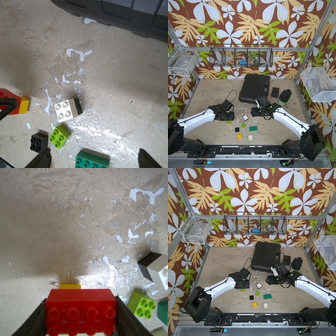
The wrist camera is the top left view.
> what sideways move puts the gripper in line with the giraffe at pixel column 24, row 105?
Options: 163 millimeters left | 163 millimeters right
163 millimeters left
